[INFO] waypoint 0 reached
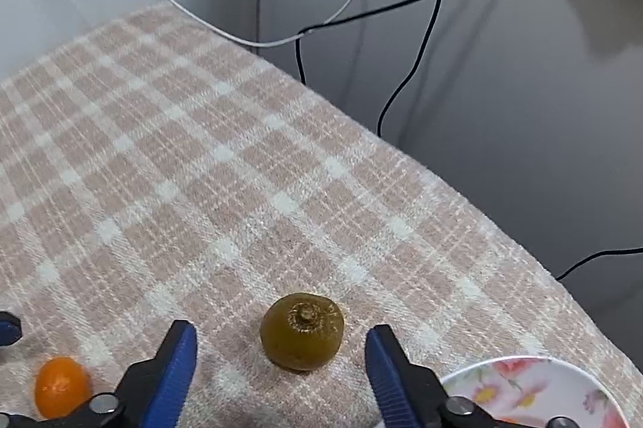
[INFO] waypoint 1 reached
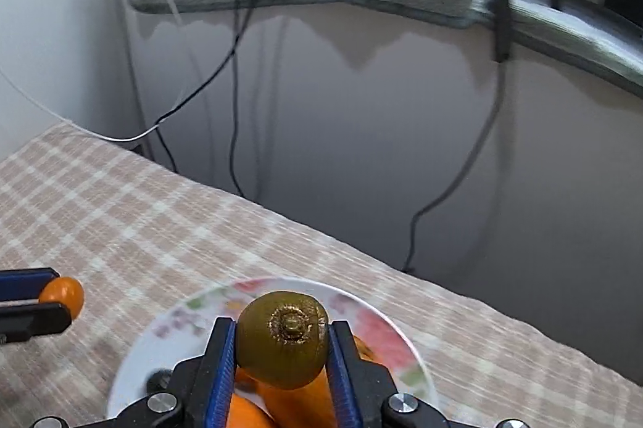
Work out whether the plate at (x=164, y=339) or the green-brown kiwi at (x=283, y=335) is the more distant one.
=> plate
